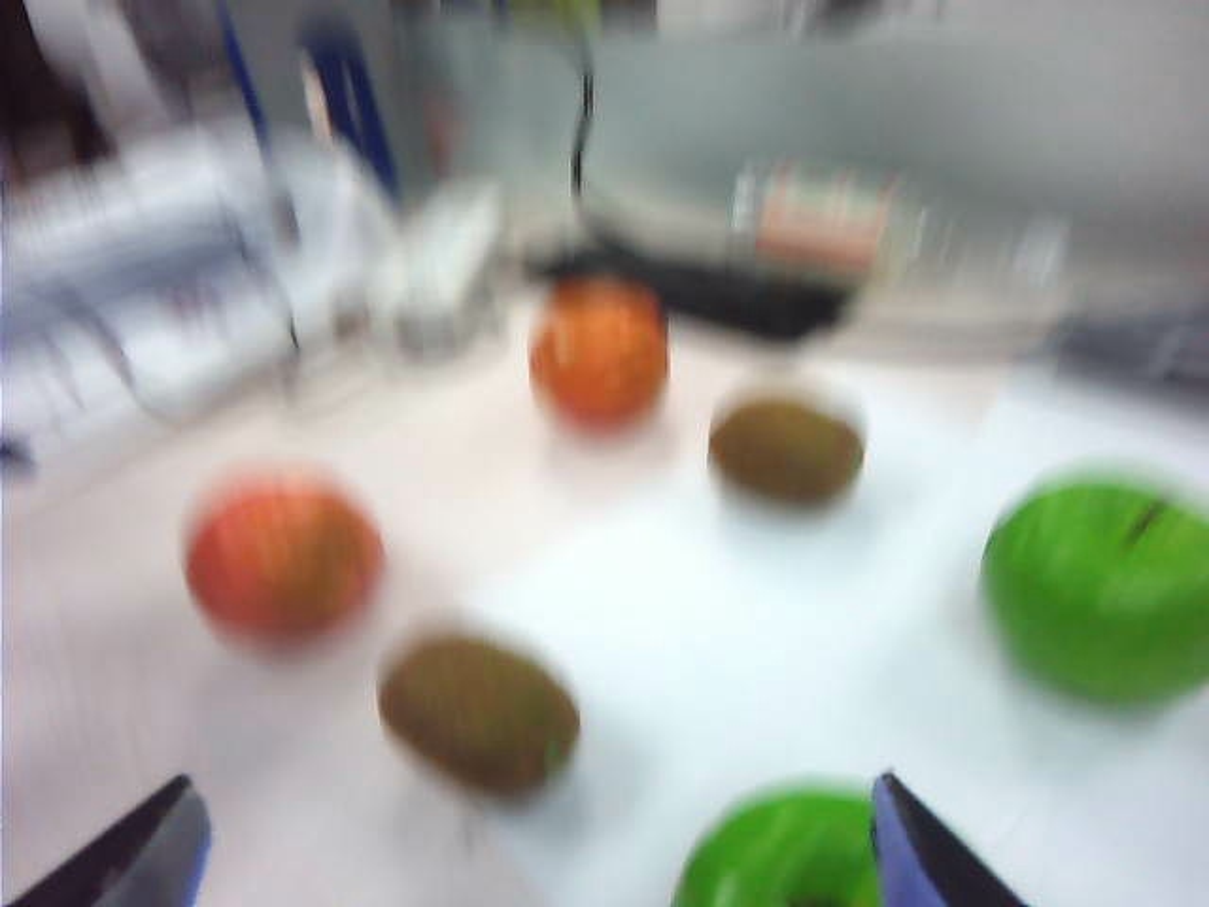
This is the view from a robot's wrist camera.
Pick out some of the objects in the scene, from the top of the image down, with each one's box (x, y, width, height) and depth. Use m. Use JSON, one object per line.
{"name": "black plastic object", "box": [531, 248, 321, 94], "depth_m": 0.552}
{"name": "orange fruit", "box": [529, 278, 140, 153], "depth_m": 0.431}
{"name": "black plastic object", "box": [1056, 285, 153, 110], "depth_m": 0.418}
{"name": "white paper sheet", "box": [474, 378, 735, 529], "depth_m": 0.339}
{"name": "brown kiwi", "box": [708, 397, 155, 108], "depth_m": 0.368}
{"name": "red apple", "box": [185, 472, 198, 170], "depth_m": 0.329}
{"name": "green apple", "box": [982, 476, 227, 227], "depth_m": 0.268}
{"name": "brown kiwi", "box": [378, 635, 202, 162], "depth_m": 0.269}
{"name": "green apple", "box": [673, 788, 207, 119], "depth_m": 0.203}

